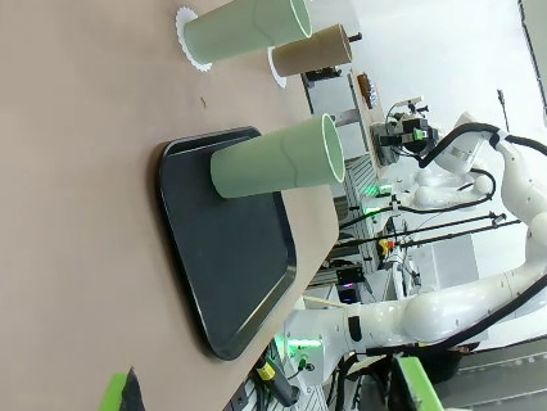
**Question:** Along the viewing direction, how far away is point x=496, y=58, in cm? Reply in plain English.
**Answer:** Along the camera's viewing axis, point x=496, y=58 is 310.6 centimetres out.

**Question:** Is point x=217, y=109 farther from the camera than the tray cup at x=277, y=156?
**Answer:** Yep.

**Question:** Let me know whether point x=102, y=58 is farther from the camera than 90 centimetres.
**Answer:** Nope.

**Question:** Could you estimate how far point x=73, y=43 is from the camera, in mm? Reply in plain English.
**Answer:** Point x=73, y=43 lies at roughly 392 millimetres from the camera.

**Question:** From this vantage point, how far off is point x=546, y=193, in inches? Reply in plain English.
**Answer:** The distance from the camera to point x=546, y=193 is 38.2 inches.

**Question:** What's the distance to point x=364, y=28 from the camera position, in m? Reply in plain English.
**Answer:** The camera sees point x=364, y=28 at a depth of 3.278 metres.

